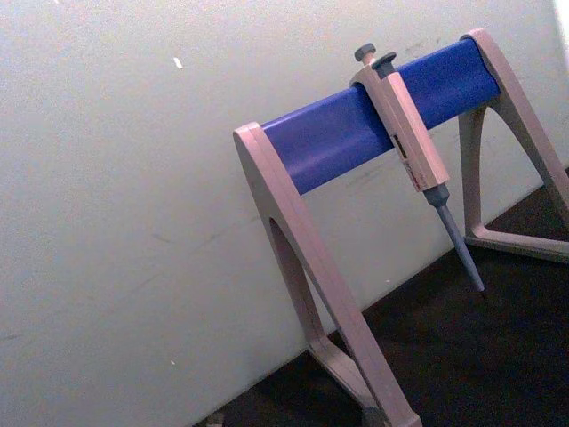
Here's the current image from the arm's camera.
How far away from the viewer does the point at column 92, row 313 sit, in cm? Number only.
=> 35.1
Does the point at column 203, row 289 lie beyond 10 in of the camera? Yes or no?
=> Yes.
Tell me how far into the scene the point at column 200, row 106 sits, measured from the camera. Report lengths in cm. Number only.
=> 35.0
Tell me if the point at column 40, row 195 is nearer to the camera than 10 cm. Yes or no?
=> No.
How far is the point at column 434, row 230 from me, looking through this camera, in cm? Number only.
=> 47.4
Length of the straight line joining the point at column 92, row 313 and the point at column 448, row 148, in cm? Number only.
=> 45.9
